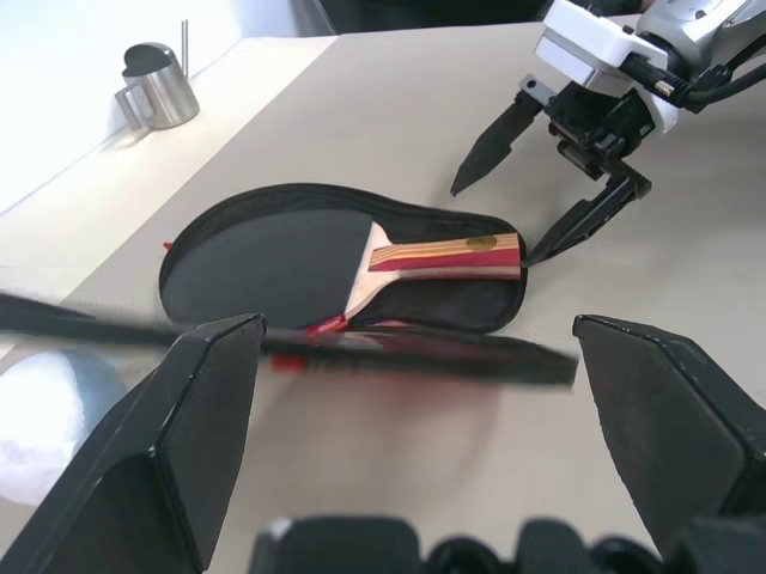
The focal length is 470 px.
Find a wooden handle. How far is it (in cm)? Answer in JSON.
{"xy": [491, 256], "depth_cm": 30.1}
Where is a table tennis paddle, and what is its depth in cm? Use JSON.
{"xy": [299, 268], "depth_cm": 34.7}
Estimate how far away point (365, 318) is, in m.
0.298
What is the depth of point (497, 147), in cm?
33.3
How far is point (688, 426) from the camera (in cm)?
6.8
